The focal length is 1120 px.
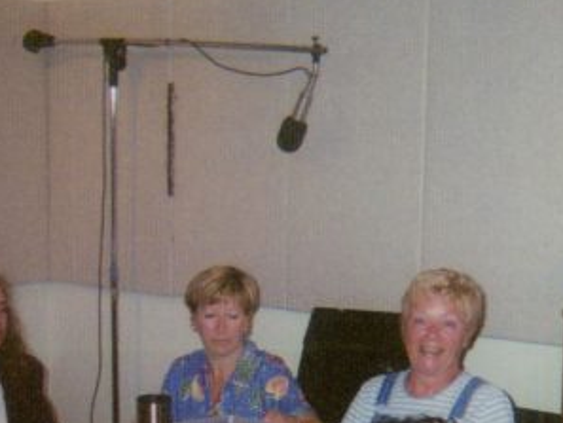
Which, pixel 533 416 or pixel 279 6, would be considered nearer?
pixel 533 416

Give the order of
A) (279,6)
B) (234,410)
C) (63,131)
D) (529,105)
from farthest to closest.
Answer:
(63,131)
(279,6)
(529,105)
(234,410)

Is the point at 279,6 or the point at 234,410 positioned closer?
the point at 234,410

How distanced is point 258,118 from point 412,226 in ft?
2.85

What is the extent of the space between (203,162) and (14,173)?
101cm

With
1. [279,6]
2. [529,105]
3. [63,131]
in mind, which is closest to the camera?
[529,105]

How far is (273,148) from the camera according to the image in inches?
182

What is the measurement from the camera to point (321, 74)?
4.46 m

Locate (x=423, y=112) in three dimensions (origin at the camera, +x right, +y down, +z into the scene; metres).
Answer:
(0.53, -0.36, 4.16)

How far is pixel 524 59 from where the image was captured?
3.90 metres

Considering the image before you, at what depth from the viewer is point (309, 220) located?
4518 millimetres

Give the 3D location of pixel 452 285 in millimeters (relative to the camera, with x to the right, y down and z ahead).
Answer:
(449, 195, 2930)

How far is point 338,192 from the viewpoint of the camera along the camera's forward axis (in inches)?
174

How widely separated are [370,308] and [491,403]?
1534mm

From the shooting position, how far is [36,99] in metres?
5.40

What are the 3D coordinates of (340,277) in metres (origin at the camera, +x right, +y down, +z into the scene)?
(0.23, 0.26, 4.42)

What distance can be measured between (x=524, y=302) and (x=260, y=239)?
1.23 m

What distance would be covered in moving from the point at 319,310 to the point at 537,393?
840mm

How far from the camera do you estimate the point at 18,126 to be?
530cm

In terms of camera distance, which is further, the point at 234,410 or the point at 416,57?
the point at 416,57

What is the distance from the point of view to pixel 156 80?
16.5 ft

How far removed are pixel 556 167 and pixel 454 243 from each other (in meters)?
0.48

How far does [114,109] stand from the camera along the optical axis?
4.83 meters
